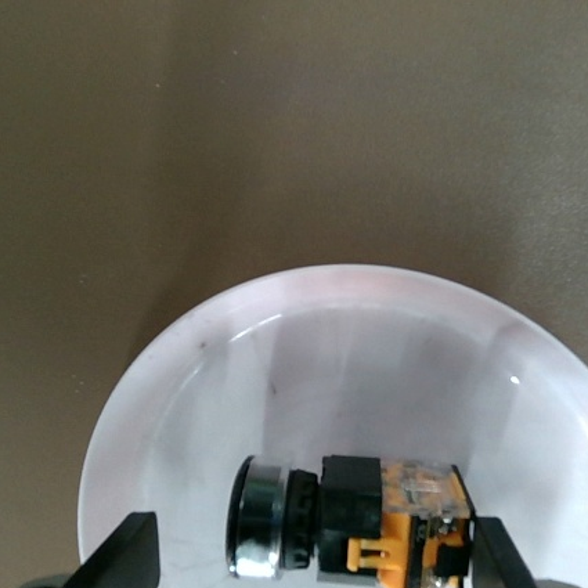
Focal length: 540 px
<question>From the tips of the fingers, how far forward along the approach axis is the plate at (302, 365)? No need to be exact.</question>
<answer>About 2 centimetres along the axis.</answer>
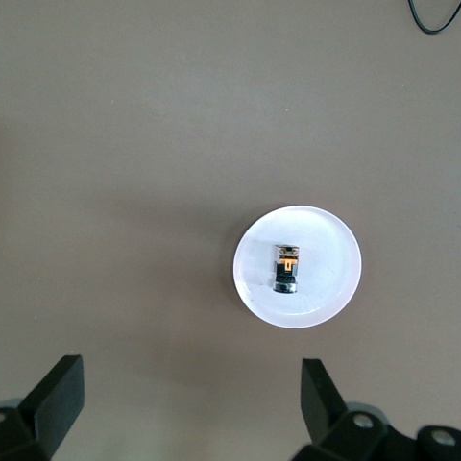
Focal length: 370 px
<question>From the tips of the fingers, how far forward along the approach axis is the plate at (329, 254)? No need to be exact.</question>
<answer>About 38 centimetres along the axis.</answer>
